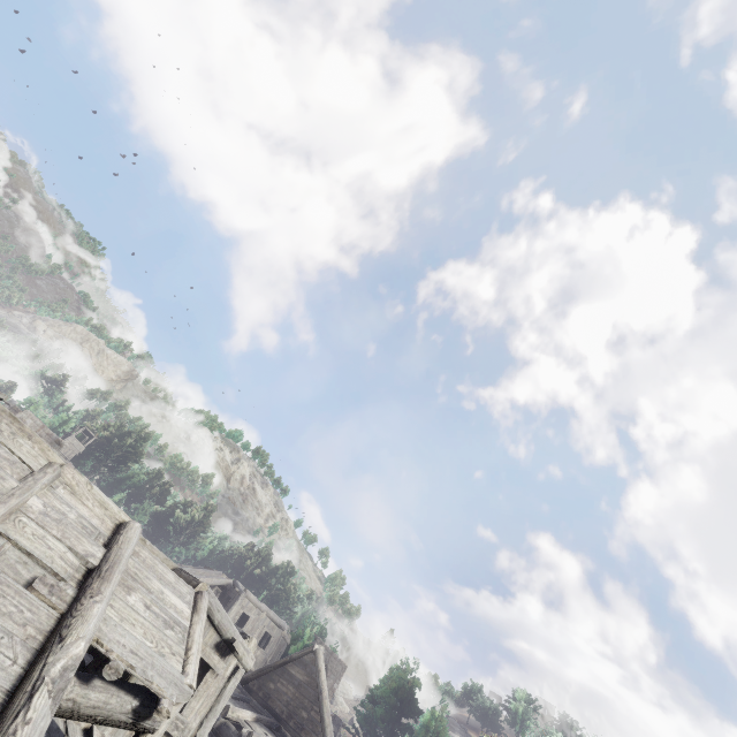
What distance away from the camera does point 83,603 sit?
598 centimetres

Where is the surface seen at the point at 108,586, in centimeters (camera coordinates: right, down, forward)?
(-461, 387, 654)

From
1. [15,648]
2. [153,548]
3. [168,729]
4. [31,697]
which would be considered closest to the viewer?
[31,697]

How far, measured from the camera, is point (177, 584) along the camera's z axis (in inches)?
346

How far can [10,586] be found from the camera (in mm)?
5453

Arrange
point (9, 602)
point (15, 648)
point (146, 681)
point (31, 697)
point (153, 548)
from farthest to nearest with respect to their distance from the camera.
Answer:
point (153, 548), point (146, 681), point (9, 602), point (15, 648), point (31, 697)

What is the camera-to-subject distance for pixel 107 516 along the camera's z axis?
8406 millimetres

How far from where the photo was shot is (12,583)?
217 inches

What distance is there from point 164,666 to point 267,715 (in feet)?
43.8

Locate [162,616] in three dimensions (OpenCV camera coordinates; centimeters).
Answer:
(-427, 515, 765)

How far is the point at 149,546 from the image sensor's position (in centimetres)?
1080

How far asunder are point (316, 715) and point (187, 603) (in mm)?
11102

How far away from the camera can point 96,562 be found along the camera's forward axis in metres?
7.00

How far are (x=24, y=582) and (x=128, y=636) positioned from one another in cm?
198

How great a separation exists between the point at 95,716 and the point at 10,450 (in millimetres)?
5023

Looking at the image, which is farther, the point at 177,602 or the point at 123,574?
the point at 177,602

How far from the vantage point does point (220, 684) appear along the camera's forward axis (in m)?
9.20

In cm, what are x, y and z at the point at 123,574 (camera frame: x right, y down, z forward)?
(-503, 423, 758)

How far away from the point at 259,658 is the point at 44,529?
25.7 meters

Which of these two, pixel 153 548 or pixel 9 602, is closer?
pixel 9 602

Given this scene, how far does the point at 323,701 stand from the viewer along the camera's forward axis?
15.4 meters

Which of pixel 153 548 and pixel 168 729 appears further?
pixel 153 548

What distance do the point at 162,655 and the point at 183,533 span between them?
67183 millimetres
